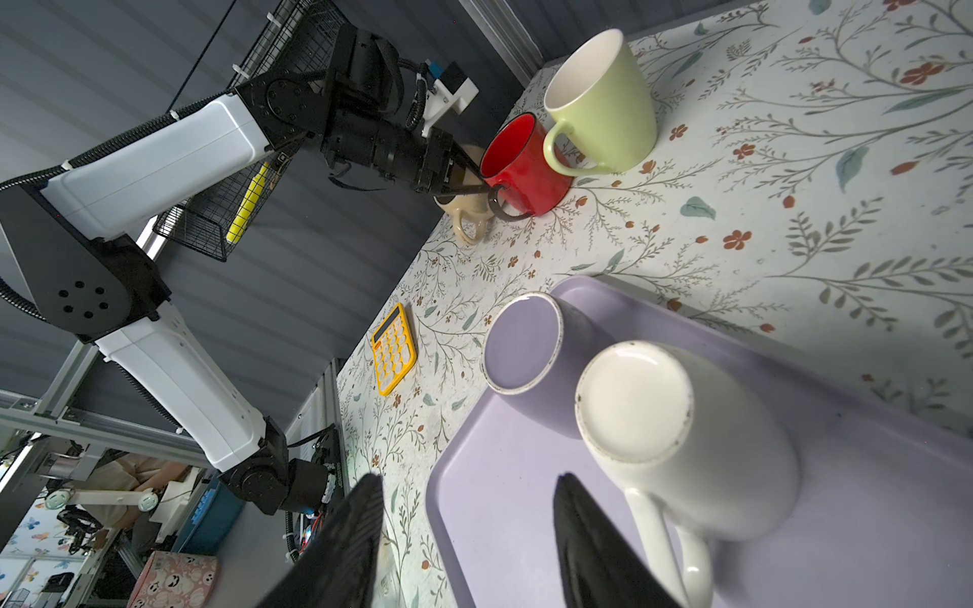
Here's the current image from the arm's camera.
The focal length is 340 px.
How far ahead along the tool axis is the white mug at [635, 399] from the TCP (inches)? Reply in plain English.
The remaining forward travel before the fingers are even with the white mug at [635, 399] is 2.0 in.
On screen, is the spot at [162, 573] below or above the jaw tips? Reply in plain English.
The spot at [162, 573] appears below the jaw tips in the picture.
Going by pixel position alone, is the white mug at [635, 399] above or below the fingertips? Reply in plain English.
In the photo, the white mug at [635, 399] is above the fingertips.
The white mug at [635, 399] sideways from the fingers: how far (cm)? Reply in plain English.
With respect to the gripper tips, the lateral displacement of the white mug at [635, 399] is 7.4 cm right.
